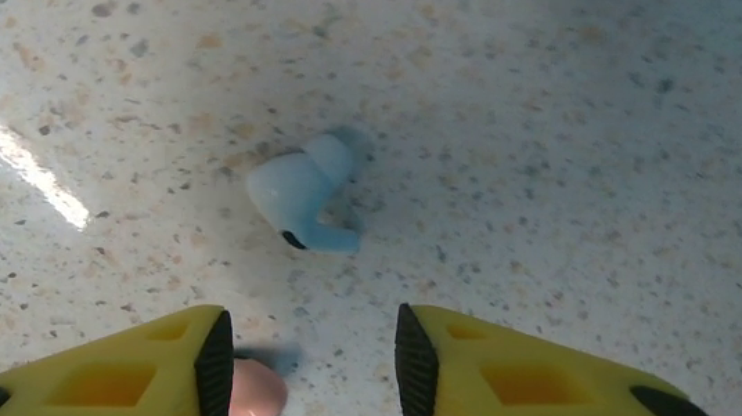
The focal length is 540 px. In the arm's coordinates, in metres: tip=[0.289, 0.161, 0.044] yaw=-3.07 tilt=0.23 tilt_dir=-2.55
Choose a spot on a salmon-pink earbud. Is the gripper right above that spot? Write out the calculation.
Salmon-pink earbud: at (254, 401)
Spot straight below the gripper: (289, 251)
Gap right in the picture ≈ -0.009 m
Gap up in the picture ≈ -0.043 m
Picture right, in the arm's axes = (cos(yaw), sin(yaw)) = (cos(-3.07), sin(-3.07)) = (-0.997, -0.072)
Picture up, in the arm's axes = (-sin(yaw), cos(yaw)) = (0.072, -0.997)
Move = gap right · picture right + gap up · picture up = -0.009 · (-0.997, -0.072) + (-0.043) · (0.072, -0.997) = (0.006, 0.044) m
Goal = tip + move = (0.289, 0.161) + (0.006, 0.044) = (0.295, 0.205) m
Distance to move = √(0.006² + 0.044²) = 0.044 m
Lined up (within 0.02 m)? 0.044 ≥ 0.02, so no
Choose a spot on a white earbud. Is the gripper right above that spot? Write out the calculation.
White earbud: at (302, 202)
Spot straight below the gripper: (289, 251)
Gap right in the picture ≈ 0.004 m
Gap up in the picture ≈ 0.009 m
Picture right, in the arm's axes = (cos(yaw), sin(yaw)) = (cos(-3.07), sin(-3.07)) = (-0.997, -0.072)
Picture up, in the arm's axes = (-sin(yaw), cos(yaw)) = (0.072, -0.997)
Move = gap right · picture right + gap up · picture up = 0.004 · (-0.997, -0.072) + 0.009 · (0.072, -0.997) = (-0.003, -0.009) m
Goal = tip + move = (0.289, 0.161) + (-0.003, -0.009) = (0.286, 0.152) m
Distance to move = √((-0.003)² + (-0.009)²) = 0.009 m
Lined up (within 0.02 m)? 0.009 < 0.02, so yes
